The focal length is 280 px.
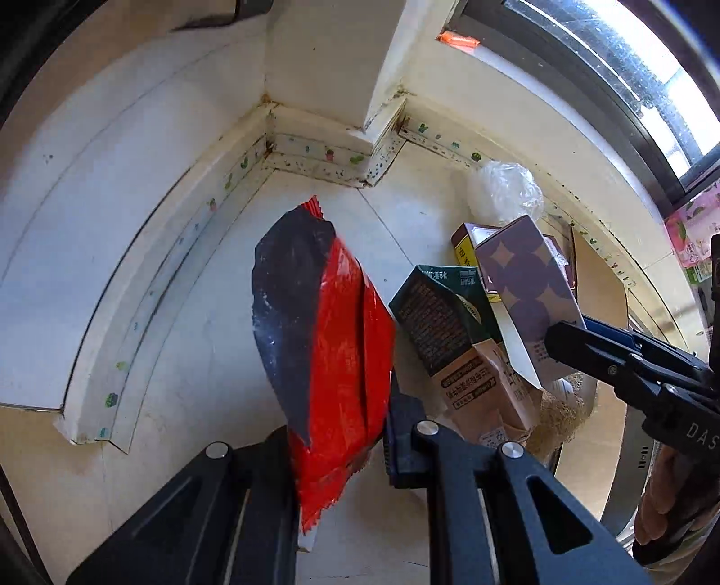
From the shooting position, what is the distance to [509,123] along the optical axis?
20.9 centimetres

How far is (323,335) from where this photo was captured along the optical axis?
66mm

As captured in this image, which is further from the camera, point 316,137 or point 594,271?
point 594,271

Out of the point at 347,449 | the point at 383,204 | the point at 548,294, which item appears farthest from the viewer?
the point at 383,204

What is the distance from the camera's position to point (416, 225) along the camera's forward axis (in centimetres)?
21.3

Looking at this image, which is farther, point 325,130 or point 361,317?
point 325,130

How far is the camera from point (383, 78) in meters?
0.150

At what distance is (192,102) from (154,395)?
178 millimetres

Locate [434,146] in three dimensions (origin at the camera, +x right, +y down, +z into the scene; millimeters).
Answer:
(82, -170, 257)

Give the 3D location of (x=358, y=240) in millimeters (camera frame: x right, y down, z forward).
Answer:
(0, -46, 197)

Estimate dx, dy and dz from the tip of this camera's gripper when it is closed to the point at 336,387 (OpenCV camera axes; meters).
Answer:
(-0.005, -0.014, -0.064)

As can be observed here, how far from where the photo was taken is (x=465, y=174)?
253 mm

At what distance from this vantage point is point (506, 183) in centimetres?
18.9

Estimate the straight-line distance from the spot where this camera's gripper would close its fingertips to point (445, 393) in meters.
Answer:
0.051

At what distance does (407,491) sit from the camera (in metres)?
0.147

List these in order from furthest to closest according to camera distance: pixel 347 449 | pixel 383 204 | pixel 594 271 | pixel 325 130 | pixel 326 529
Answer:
pixel 594 271 > pixel 383 204 > pixel 325 130 > pixel 326 529 > pixel 347 449

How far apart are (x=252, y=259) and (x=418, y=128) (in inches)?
8.67

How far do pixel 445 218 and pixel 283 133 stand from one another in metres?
0.155

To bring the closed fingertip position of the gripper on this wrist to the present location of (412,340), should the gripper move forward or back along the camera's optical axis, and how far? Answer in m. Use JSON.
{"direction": "forward", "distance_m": 0.030}

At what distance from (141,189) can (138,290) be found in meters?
0.059

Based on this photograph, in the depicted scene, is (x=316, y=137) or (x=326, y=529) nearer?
(x=326, y=529)

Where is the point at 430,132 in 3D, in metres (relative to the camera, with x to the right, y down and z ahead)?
(0.077, -0.184, 0.249)

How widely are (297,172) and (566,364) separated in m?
0.225

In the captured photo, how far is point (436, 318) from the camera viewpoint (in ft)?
0.479

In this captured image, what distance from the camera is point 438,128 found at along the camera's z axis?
240 mm

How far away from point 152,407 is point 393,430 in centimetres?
15.0

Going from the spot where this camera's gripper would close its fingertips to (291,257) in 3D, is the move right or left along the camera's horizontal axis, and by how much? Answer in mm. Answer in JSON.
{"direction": "left", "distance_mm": 17}
